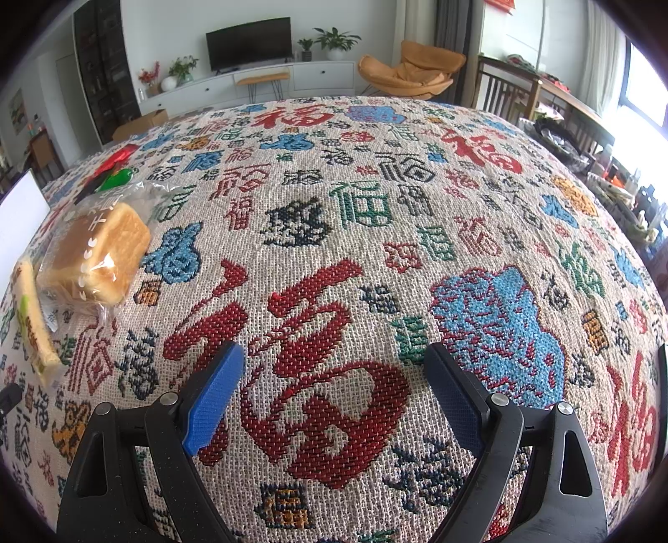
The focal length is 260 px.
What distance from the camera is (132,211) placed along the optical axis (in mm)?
140

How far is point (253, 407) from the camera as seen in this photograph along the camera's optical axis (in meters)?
0.102

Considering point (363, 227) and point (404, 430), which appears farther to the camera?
point (363, 227)

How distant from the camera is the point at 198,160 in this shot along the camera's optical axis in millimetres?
251

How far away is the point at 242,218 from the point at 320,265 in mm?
74

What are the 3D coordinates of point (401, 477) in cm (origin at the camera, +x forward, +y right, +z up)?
(8.1, 3.0, -8.4)

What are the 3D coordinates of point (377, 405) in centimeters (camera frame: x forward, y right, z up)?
(10.2, 2.0, -5.6)

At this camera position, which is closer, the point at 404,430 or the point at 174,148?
the point at 404,430

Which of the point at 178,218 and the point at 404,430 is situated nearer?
the point at 404,430

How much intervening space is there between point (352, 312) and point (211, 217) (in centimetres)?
13.1

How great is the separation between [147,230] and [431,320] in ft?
0.675

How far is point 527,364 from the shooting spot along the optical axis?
10.5cm

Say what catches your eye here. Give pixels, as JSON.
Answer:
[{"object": "bread bag", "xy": [100, 255]}]

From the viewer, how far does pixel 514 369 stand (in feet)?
0.345

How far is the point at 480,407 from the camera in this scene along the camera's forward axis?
63 millimetres

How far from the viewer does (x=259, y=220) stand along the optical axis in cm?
17.8

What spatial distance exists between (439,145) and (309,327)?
26.5cm

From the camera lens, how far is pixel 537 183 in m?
0.226
